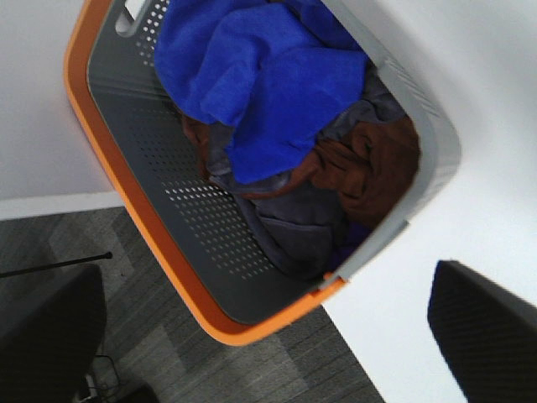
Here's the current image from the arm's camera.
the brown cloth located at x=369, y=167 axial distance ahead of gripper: 30.1 cm.
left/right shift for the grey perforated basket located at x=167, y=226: 9.7 cm to the left.
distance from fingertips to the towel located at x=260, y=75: 35.7 cm.
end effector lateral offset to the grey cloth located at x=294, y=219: 3.4 cm to the right.
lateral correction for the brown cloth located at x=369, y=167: 11.0 cm to the right.
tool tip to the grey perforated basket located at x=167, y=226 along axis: 27.6 cm.
